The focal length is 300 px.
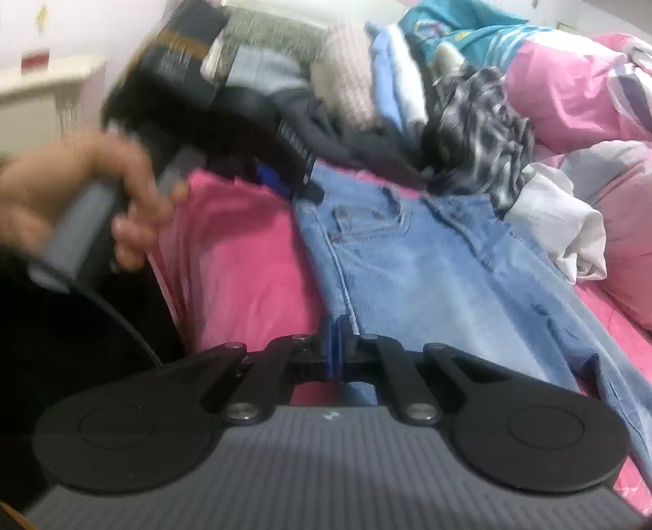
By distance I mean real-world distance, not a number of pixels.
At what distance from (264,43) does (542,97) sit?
56.5cm

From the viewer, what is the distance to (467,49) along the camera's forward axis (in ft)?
1.74

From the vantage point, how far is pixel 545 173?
429mm

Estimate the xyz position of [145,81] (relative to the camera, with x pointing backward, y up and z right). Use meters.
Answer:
(-0.111, 0.084, -0.090)

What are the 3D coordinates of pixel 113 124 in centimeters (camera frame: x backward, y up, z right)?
(-13.0, 7.5, -12.4)

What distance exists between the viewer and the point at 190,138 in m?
0.15

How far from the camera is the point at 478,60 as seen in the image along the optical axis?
1.704ft

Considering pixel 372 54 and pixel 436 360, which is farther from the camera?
pixel 372 54

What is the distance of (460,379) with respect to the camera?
67 mm

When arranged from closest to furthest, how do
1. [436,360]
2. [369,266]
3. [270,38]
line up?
1. [436,360]
2. [369,266]
3. [270,38]

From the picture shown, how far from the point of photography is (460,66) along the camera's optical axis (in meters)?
0.41

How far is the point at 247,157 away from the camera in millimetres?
181

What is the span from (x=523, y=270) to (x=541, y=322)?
0.12 metres

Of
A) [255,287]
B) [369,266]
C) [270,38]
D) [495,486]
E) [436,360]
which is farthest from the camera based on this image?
[270,38]

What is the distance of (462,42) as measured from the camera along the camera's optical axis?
1.752ft

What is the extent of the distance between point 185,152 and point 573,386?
0.999 ft

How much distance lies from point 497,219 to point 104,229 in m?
0.45

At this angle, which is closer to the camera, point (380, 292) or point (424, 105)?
point (380, 292)

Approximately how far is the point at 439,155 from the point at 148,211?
15.25 inches

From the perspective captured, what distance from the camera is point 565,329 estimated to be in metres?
0.21

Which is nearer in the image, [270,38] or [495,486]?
[495,486]

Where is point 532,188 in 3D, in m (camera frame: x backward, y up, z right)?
(-0.416, 0.110, 0.332)

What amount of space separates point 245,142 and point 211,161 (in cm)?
3.0
